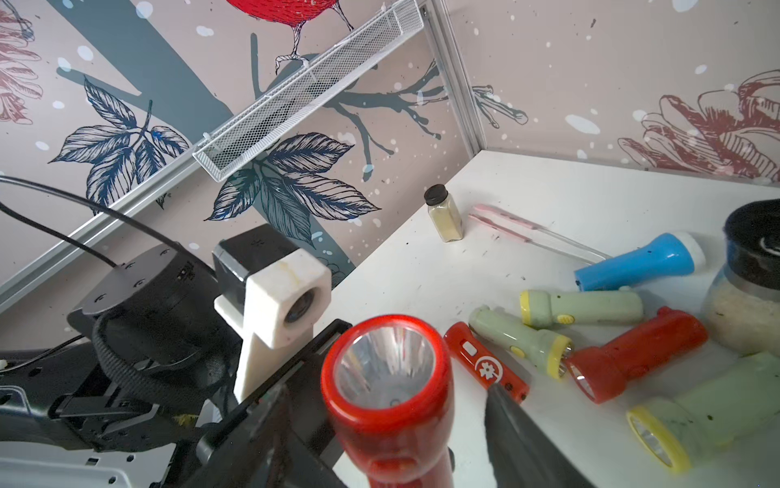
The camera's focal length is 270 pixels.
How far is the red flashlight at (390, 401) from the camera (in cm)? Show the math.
Real size ≈ 4.0 cm
Endpoints: (324, 401), (453, 401)
Apparent size = 453 − 324 = 129 px
Depth = focal length × real size ÷ apparent size = 270 × 4.0 ÷ 129 = 8.4 cm
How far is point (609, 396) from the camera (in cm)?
26.4
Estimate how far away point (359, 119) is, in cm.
61.1
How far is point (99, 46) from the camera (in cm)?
39.5
